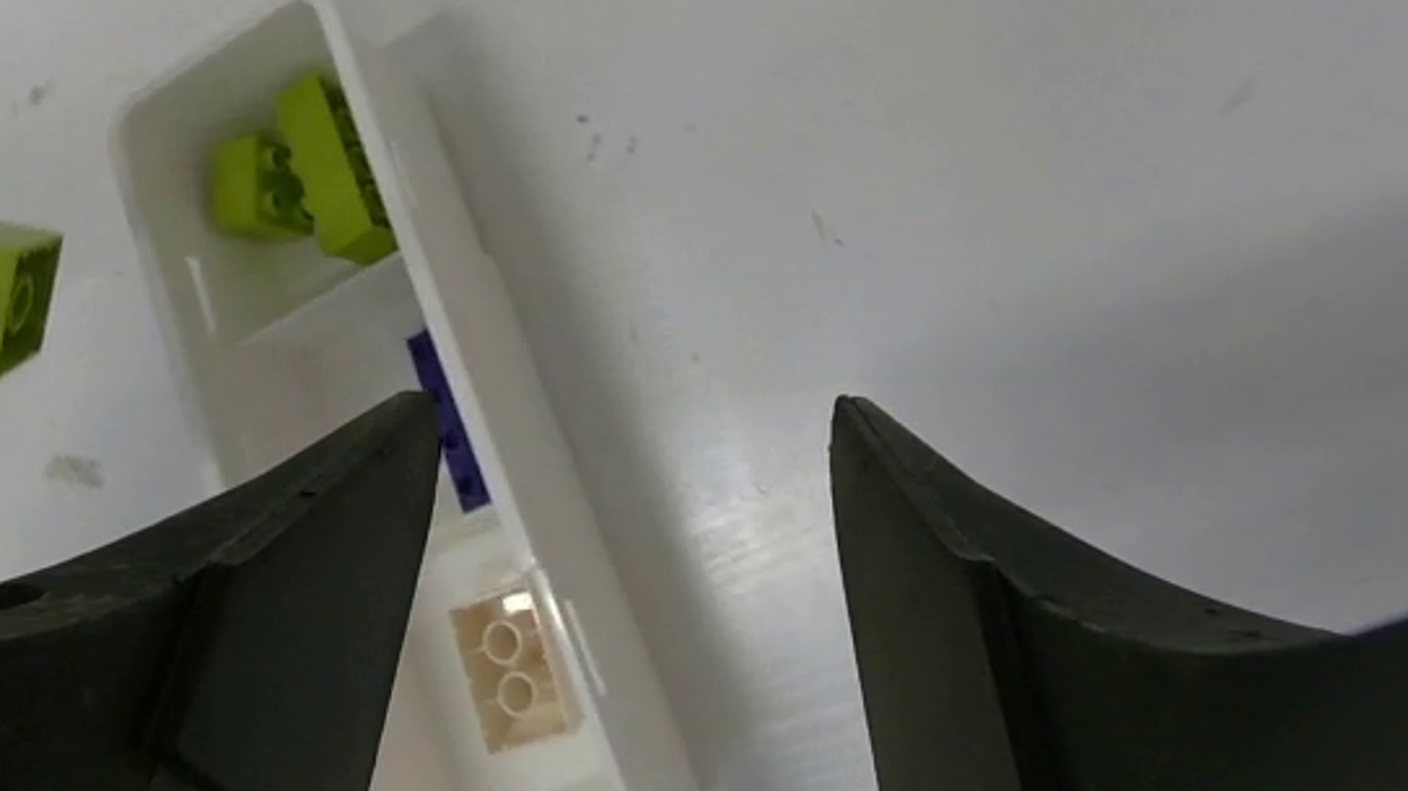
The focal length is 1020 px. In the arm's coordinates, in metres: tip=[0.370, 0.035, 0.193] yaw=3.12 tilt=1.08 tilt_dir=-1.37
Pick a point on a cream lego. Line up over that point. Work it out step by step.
Cream lego: pixel (512, 662)
Spot straight below the gripper: (867, 445)
Offset right in the picture ~ -0.105 m
Offset up in the picture ~ -0.066 m
Picture right, in the arm's axes = (cos(yaw), sin(yaw)) = (cos(3.12), sin(3.12)) = (-1.000, 0.022)
Picture up, in the arm's axes = (-sin(yaw), cos(yaw)) = (-0.022, -1.000)
Move = offset right * picture right + offset up * picture up = -0.105 * (-1.000, 0.022) + (-0.066) * (-0.022, -1.000) = (0.106, 0.064) m
New position = tip + move = (0.370, 0.035) + (0.106, 0.064) = (0.476, 0.099) m
Distance to move = sqrt(0.106**2 + 0.064**2) = 0.124 m
Already lined up (within 0.02 m)? 0.124 >= 0.02, so no
